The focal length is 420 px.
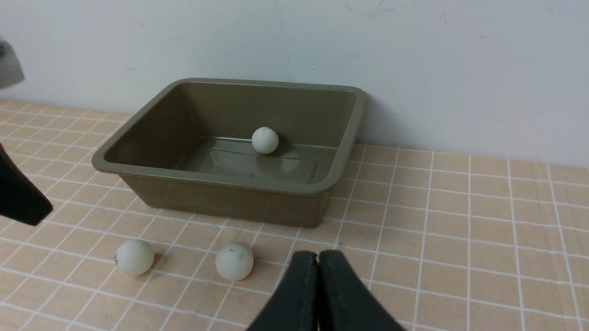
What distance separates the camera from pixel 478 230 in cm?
47.6

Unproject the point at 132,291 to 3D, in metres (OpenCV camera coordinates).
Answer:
(-0.174, 0.137, 0.462)

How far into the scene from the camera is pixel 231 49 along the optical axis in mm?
616

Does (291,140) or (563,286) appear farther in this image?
(291,140)

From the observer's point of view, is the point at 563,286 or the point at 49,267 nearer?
the point at 563,286

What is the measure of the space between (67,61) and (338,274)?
2.613 ft

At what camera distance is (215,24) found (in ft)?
1.96

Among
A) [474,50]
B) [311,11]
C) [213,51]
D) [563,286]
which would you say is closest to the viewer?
[563,286]

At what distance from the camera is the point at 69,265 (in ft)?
1.65

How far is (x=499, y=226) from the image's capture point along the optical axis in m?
0.48

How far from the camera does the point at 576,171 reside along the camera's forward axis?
0.53m

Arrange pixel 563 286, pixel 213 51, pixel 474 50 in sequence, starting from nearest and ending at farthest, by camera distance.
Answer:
pixel 563 286 → pixel 474 50 → pixel 213 51

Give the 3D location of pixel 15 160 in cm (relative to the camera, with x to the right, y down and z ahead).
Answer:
(-44.7, -0.8, 69.4)

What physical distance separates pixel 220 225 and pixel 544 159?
0.43 m

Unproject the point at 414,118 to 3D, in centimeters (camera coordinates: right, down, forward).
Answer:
(16.5, -6.5, 58.1)

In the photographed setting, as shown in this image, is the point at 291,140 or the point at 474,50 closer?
the point at 474,50

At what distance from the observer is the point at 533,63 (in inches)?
18.87

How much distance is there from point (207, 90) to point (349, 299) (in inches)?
23.25

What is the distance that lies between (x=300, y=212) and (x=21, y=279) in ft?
1.08

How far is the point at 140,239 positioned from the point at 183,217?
5.7 centimetres

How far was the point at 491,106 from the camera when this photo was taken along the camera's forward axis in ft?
1.74

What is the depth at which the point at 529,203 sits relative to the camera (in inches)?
19.72

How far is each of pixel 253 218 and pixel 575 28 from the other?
0.41 meters
